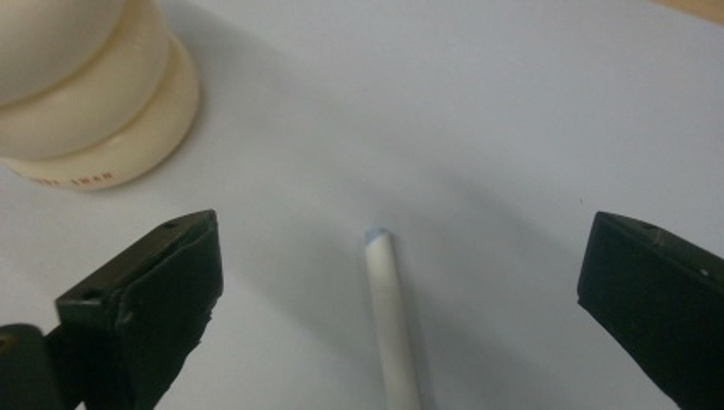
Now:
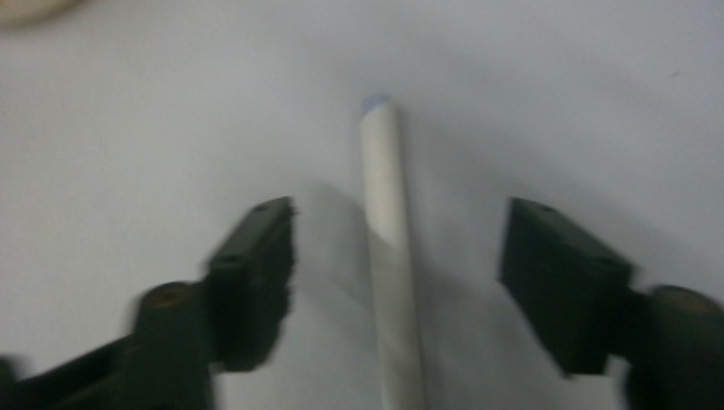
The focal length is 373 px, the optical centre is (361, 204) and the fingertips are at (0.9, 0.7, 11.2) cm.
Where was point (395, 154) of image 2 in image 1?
[393, 271]
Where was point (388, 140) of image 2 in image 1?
[387, 261]
